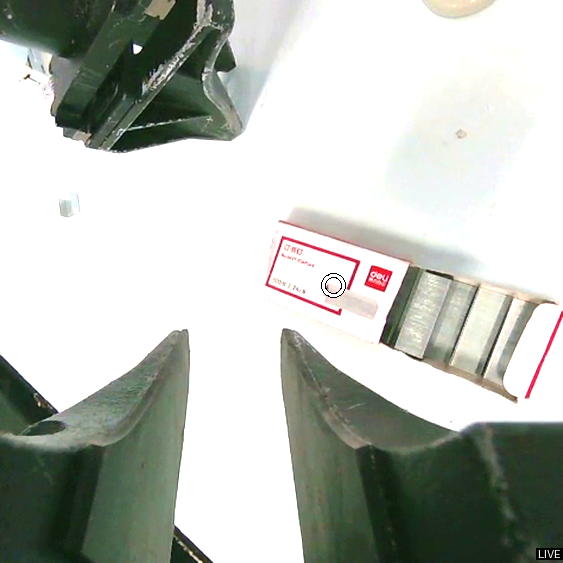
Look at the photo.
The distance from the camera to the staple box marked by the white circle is 21 centimetres.
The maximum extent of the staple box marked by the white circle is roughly 12 centimetres.
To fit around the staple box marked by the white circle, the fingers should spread 4 centimetres.
